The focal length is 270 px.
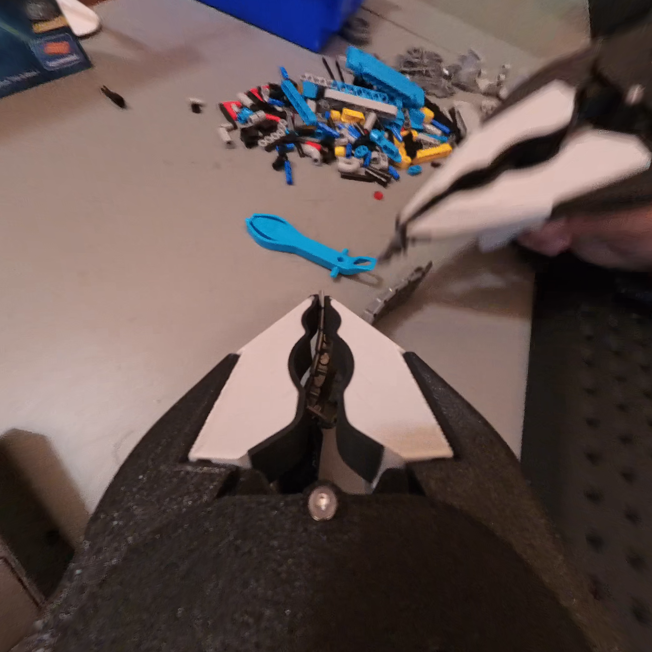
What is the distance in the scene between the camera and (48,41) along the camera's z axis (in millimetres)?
212

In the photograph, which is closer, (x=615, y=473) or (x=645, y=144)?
(x=645, y=144)

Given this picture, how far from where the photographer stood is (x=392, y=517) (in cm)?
4.9

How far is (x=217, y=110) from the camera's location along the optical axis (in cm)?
24.8

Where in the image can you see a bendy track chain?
(323, 374)

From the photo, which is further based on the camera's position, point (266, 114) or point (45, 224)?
point (266, 114)

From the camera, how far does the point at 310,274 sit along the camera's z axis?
0.199 m

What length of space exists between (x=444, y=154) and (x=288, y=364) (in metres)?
0.305

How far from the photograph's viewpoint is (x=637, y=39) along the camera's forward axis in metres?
0.128

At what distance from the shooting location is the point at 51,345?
147 mm

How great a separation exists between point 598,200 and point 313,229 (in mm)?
162

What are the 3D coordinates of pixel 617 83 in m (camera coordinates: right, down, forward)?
(0.133, -0.110, 0.125)

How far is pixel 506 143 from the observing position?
0.135 metres

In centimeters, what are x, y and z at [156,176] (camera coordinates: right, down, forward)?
(-12.8, -11.2, 20.6)

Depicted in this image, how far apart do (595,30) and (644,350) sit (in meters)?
0.865

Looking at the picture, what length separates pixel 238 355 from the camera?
0.308 ft

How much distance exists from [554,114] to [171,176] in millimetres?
241

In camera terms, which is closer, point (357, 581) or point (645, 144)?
point (357, 581)
